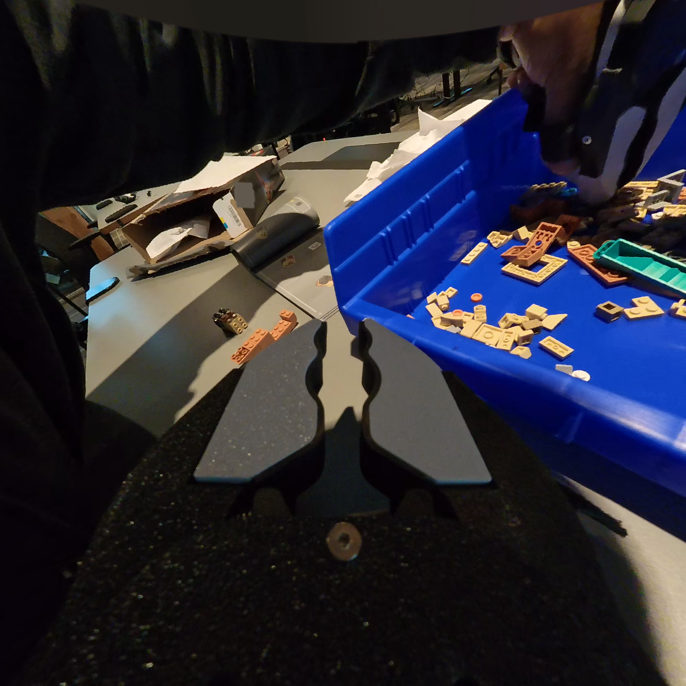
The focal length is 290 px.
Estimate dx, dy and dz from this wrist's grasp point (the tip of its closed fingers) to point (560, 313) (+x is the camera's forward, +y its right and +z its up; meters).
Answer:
(0.053, 0.149, 0.011)

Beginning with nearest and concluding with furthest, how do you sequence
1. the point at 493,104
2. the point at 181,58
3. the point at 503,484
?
the point at 503,484
the point at 181,58
the point at 493,104

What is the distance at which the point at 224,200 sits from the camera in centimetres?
49.4

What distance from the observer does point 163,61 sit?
0.636 ft

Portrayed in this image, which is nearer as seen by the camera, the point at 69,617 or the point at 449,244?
the point at 69,617

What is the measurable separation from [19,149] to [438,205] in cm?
27.8

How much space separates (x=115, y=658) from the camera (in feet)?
0.12

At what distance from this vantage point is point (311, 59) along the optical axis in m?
0.21

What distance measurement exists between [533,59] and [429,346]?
0.20m

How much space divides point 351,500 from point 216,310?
29.8 centimetres

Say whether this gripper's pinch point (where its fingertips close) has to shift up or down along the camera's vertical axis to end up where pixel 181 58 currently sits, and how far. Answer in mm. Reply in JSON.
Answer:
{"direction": "up", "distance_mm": 185}

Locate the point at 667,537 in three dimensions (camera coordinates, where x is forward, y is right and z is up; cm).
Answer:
(11.4, 12.9, -7.7)

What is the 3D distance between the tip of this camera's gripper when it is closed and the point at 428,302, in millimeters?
124

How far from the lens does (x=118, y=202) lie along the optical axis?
2.07 m

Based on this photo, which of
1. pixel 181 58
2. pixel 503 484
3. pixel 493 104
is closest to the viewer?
pixel 503 484

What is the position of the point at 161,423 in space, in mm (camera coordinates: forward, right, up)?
(258, -163, -72)

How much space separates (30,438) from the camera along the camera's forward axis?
18.1 centimetres

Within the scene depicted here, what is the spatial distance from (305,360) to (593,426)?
0.11 meters

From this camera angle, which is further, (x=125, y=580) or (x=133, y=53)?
(x=133, y=53)

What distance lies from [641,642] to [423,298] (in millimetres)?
208

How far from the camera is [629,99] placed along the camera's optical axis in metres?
0.17

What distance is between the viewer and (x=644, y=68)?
159mm

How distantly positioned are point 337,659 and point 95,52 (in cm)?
30.0

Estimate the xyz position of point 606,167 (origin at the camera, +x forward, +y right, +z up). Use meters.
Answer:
(0.206, 0.189, 0.126)

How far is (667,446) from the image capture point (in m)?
0.09

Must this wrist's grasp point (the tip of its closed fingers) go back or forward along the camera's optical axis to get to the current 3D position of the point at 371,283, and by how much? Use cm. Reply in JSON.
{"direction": "forward", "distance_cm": 6.2}

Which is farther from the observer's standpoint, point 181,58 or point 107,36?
point 181,58
